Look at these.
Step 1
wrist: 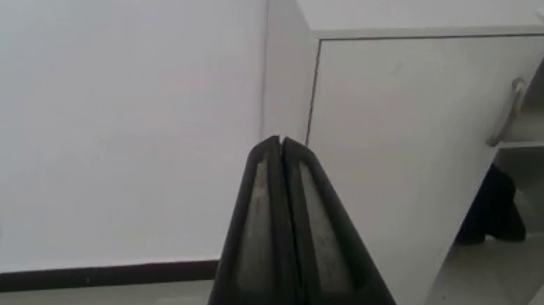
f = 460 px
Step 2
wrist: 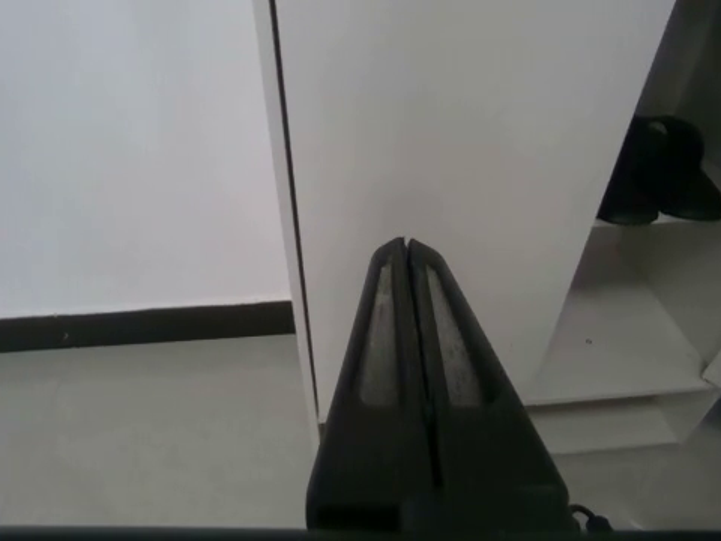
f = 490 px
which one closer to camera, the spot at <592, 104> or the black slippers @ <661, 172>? spot at <592, 104>
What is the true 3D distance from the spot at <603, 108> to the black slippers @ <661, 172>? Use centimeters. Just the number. 24.6
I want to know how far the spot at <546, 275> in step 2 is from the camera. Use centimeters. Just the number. 42.6
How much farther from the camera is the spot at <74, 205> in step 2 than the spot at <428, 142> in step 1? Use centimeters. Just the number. 11.5
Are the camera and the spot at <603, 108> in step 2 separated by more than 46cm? no
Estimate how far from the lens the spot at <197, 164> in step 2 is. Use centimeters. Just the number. 62.4
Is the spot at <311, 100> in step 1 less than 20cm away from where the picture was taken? no
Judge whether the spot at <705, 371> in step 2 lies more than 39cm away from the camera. yes
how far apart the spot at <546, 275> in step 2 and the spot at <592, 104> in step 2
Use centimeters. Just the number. 15.2
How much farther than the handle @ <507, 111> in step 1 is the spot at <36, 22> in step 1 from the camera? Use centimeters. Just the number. 13.8
